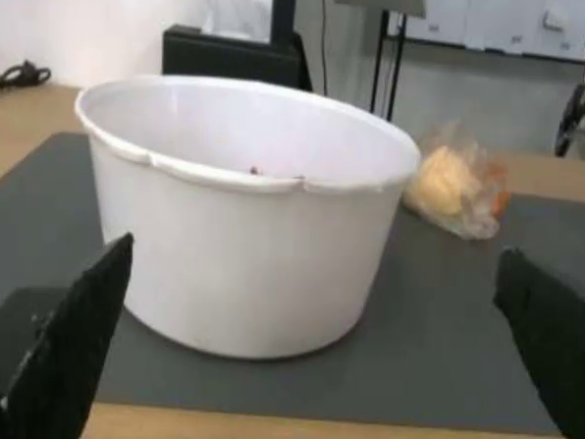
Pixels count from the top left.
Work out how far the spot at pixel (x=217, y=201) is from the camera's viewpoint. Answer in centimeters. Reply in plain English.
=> From the viewpoint of this photo, the spot at pixel (x=217, y=201) is 23.0 centimeters away.
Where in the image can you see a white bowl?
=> (x=247, y=234)
